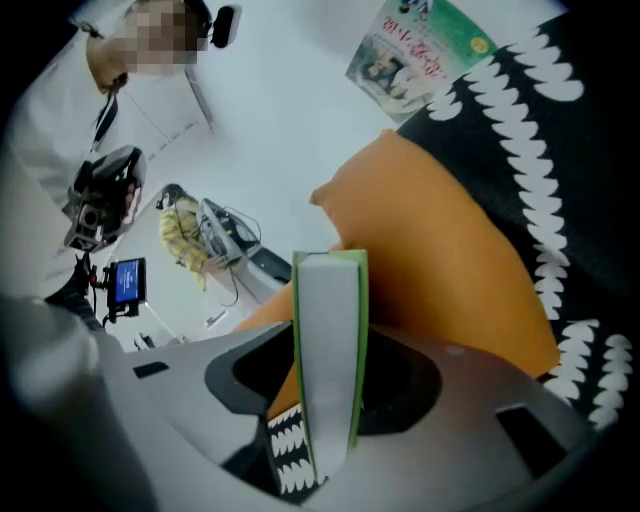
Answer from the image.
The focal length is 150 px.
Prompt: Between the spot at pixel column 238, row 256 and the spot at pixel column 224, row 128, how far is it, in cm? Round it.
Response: My estimate is 182 centimetres.

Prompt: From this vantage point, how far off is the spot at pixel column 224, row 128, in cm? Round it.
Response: The spot at pixel column 224, row 128 sits about 136 centimetres away.

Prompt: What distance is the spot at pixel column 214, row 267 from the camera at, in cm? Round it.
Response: Maybe 74 centimetres.

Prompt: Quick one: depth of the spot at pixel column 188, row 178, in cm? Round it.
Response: About 159 centimetres.

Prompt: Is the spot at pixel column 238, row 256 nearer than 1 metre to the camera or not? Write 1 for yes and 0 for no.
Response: 1

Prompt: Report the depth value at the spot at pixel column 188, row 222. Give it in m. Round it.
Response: Around 0.70 metres.

